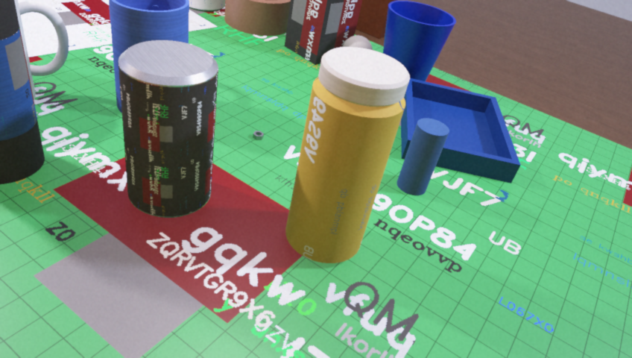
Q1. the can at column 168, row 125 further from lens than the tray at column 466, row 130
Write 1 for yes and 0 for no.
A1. 0

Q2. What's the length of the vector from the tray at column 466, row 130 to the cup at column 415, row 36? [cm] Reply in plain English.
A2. The distance of the tray at column 466, row 130 from the cup at column 415, row 36 is about 13.2 centimetres.

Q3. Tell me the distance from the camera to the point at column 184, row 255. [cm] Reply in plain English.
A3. The point at column 184, row 255 appears at a camera distance of 35.6 centimetres.

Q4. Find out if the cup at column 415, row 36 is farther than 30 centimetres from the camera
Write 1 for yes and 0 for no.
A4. 1

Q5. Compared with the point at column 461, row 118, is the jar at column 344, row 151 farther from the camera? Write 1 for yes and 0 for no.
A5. 0

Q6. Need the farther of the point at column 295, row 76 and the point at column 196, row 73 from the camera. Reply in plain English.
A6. Comparing how far the point at column 295, row 76 and the point at column 196, row 73 are from the camera, the farther is the point at column 295, row 76.

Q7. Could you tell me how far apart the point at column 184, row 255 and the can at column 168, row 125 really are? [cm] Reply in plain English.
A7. A straight line from the point at column 184, row 255 to the can at column 168, row 125 would be 9.6 centimetres long.

